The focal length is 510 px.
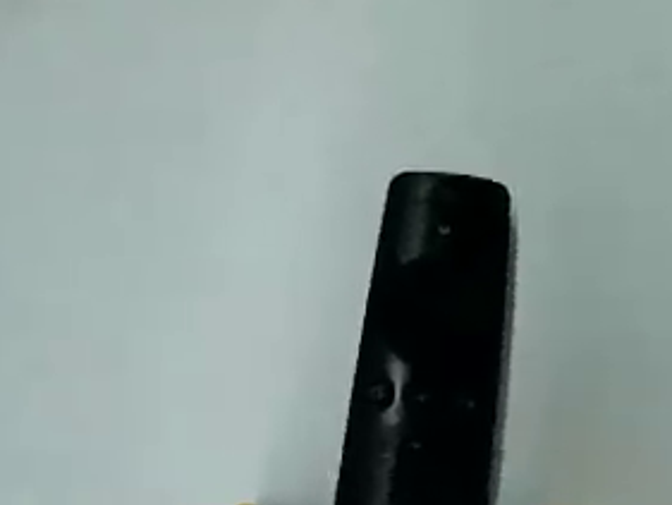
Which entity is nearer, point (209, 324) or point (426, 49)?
point (209, 324)

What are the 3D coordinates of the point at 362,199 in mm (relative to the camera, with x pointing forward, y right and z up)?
(162, 8, 17)

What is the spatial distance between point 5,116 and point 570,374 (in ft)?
0.889

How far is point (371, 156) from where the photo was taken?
16.9cm

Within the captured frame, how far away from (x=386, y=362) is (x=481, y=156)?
3.15 inches

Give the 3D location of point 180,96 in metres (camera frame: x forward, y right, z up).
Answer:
(0.194, -0.065, 0.063)

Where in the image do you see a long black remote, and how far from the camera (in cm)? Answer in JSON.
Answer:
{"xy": [419, 436], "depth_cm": 11.8}

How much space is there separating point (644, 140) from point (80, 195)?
8.52 inches

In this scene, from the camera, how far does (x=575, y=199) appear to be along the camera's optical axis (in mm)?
153

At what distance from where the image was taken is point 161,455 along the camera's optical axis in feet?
0.445

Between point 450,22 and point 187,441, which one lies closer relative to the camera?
point 187,441

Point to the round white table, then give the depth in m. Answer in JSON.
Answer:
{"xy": [44, 245], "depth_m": 0.173}

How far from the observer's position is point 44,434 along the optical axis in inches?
5.60

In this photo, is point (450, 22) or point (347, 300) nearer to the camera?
point (347, 300)

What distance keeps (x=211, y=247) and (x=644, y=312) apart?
0.456ft

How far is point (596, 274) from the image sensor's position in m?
0.141

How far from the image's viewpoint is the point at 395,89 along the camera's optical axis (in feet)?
0.593

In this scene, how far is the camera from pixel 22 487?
0.135 m

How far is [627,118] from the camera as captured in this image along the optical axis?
0.540 ft
